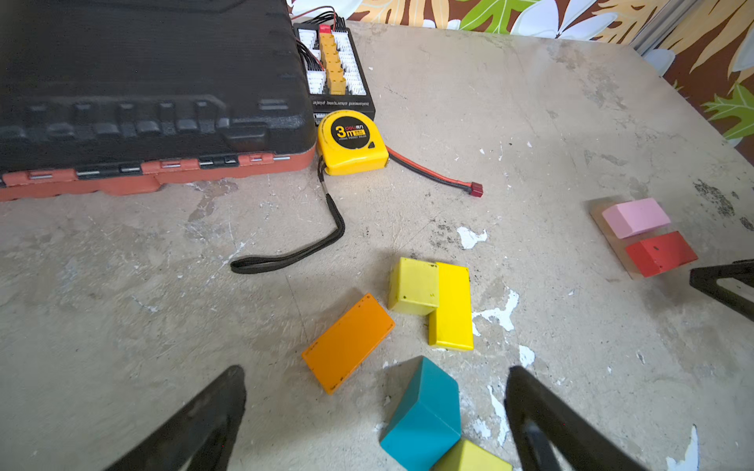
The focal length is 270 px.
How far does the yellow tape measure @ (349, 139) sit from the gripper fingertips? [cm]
18.8 centimeters
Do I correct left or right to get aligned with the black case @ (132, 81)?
left
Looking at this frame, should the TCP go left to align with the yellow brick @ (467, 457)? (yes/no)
no
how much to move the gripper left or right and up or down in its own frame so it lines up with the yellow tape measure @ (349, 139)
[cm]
left by 1.9 centimeters, then up by 5.1 centimeters
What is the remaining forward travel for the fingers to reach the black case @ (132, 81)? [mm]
135 millimeters
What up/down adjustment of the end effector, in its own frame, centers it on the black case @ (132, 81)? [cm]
up by 9.3 centimeters
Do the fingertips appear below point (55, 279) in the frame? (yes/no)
yes
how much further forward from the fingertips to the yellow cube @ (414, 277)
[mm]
89 millimeters
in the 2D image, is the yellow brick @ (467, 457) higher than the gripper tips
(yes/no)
no
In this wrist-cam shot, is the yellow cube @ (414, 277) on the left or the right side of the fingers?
right
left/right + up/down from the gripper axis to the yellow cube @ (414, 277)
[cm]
right by 2.9 centimeters, then down by 2.1 centimeters
